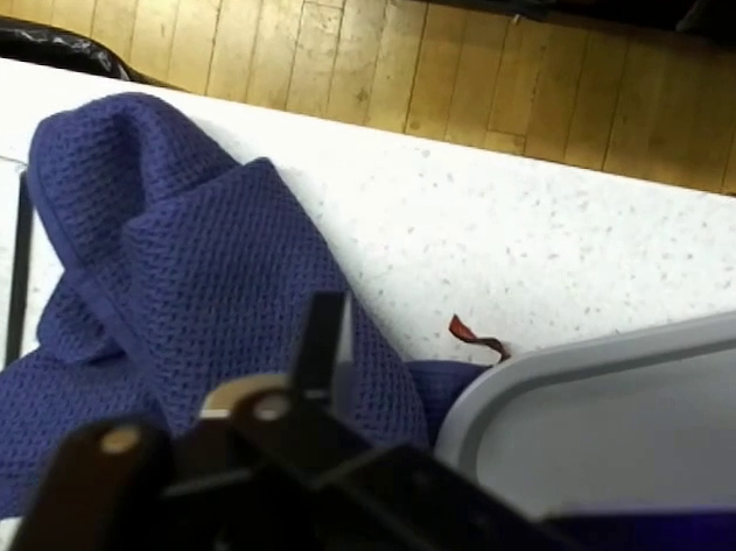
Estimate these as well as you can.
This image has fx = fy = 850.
[request] By how much does the camera's distance to point (554,409) exceed its distance to point (139,138)? (in inches) Round it. Answer in JSON.
[reply] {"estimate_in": 2}
[request] Between point (49,156) and point (329,241), what's the distance? (in inches) Round it. Answer in JSON.
[reply] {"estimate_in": 5}
[request] Point (49,156) and point (457,8): which is further from the camera? Answer in JSON.
[reply] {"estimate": "point (457,8)"}
[request] how far away is point (329,241) from the camera in this shot
(in inches) Round it. Answer in JSON.
[reply] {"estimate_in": 15}
[request] What's the depth of point (420,94) in this frame? (in inches) Round it. Answer in JSON.
[reply] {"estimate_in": 48}
[request] I need to know: is point (524,154) over 90 inches from the camera? Answer in JSON.
[reply] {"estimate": false}
